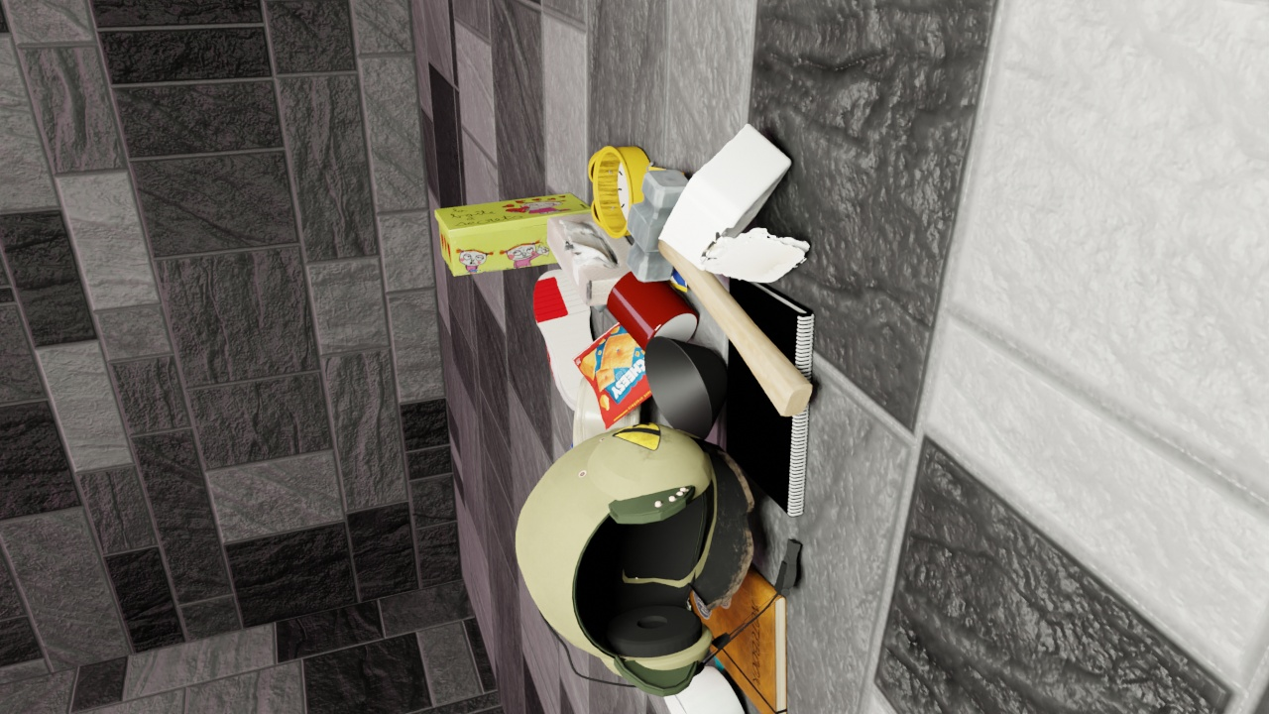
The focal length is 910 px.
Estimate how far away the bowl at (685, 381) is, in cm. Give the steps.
Edges: (687, 342), (687, 433)
Real size ~ 10.0 cm
Size in pixels = 433 - 342 = 91 px
Depth = focal length * real size / size in pixels = 910 * 10.0 / 91 = 100.0 cm
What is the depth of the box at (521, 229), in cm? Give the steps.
Edges: (438, 230), (589, 212)
Real size ~ 23.0 cm
Size in pixels = sqrt((589 - 438)**2 + (230 - 212)**2) = 152 px
Depth = focal length * real size / size in pixels = 910 * 23.0 / 152 = 137.7 cm
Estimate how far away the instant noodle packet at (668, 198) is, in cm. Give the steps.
Edges: (676, 170), (675, 289)
Real size ~ 13.7 cm
Size in pixels = sqrt((676 - 675)**2 + (289 - 170)**2) = 119 px
Depth = focal length * real size / size in pixels = 910 * 13.7 / 119 = 104.8 cm
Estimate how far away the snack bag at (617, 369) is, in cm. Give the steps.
Edges: (600, 336), (635, 411)
Real size ~ 10.4 cm
Size in pixels = sqrt((635 - 600)**2 + (411 - 336)**2) = 83 px
Depth = focal length * real size / size in pixels = 910 * 10.4 / 83 = 114.0 cm
